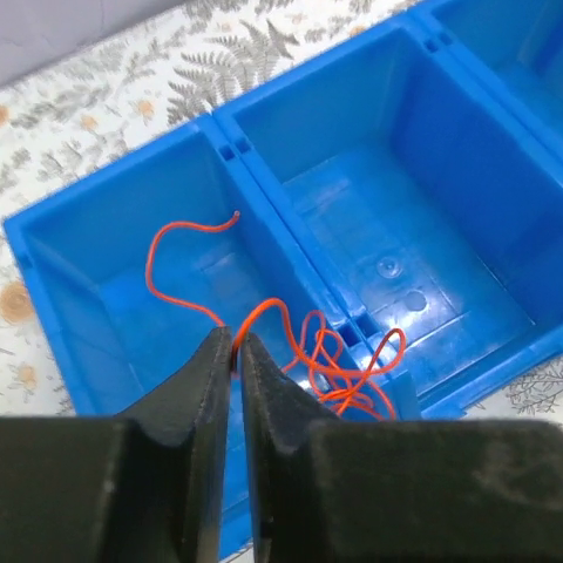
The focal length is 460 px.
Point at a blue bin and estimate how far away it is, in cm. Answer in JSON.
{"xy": [440, 222], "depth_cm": 36.9}
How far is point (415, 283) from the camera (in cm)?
35.6
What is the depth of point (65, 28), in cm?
46.2
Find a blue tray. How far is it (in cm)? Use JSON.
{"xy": [411, 194], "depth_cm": 38.1}
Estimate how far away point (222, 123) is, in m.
0.294
